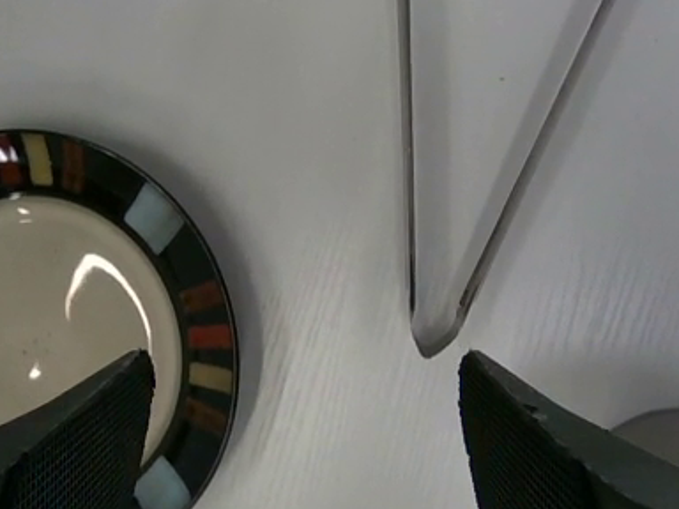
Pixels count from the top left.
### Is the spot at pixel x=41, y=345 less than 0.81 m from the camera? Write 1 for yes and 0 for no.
1

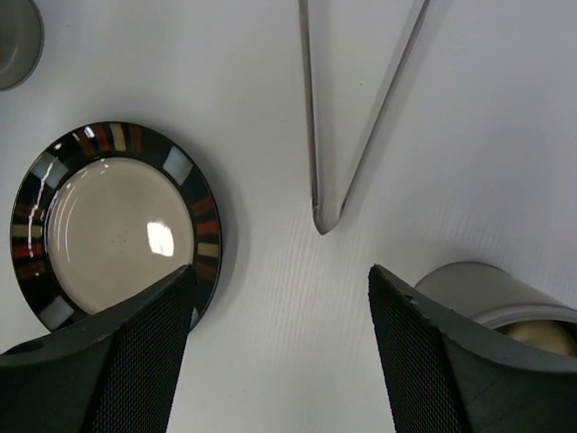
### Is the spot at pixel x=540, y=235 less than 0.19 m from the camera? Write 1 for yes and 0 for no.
0

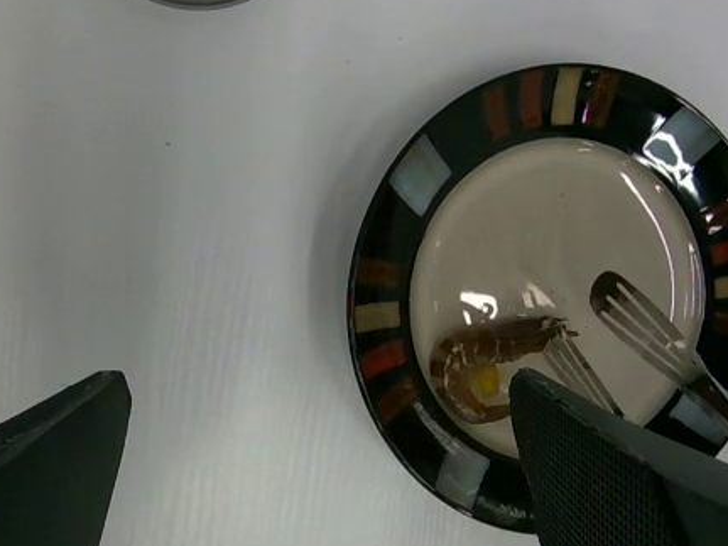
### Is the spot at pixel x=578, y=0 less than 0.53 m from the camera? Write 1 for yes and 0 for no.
1

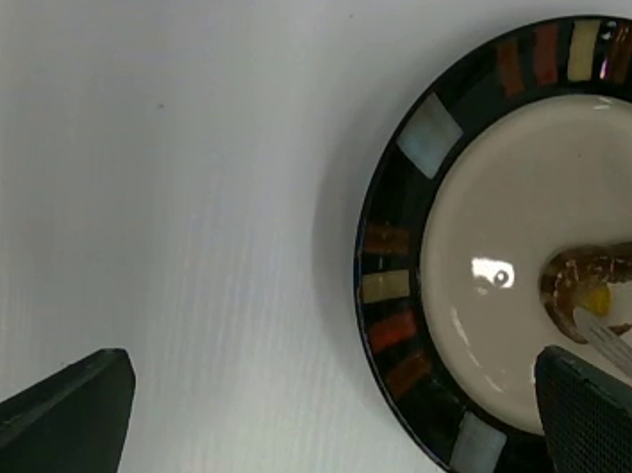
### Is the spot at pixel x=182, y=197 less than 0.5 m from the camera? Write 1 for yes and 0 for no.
1

